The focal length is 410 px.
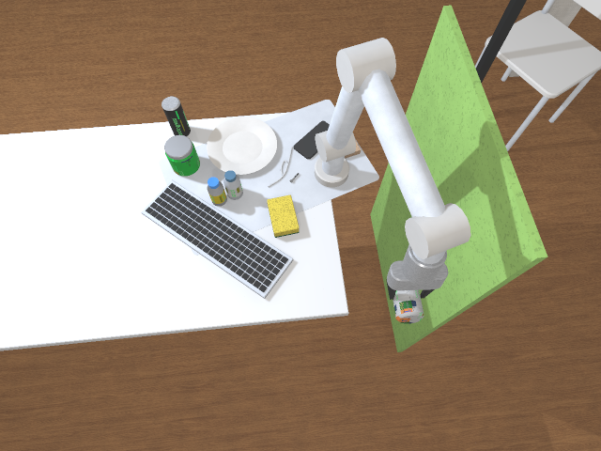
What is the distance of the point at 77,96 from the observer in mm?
2437

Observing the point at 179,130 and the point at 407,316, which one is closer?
the point at 407,316

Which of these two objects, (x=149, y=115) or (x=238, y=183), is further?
(x=149, y=115)

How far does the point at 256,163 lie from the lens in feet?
4.042

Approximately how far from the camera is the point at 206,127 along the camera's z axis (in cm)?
130.2

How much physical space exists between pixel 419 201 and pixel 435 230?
0.059 m

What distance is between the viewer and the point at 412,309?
934 millimetres

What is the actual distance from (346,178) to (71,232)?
2.583ft

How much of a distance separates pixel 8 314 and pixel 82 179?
411mm

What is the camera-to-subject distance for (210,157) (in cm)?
123.2

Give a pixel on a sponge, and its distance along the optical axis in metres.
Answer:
(283,216), 1.131 metres

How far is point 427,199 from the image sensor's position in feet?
2.360

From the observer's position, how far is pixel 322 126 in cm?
129.4

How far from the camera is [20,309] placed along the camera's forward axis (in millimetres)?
1051

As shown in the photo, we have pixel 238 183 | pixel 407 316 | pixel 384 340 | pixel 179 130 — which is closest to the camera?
pixel 407 316

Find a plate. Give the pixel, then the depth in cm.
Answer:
(241, 145), 126.7 cm

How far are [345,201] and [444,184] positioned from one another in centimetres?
101.6

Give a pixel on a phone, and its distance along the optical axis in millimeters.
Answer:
(308, 141), 1269 millimeters

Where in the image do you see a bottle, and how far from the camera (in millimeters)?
(216, 192), 1114 millimeters

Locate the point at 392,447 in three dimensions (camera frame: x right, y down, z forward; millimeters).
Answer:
(370, 898, 1660)

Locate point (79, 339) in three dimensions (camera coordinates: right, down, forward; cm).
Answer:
(-55.0, 28.4, 102.0)
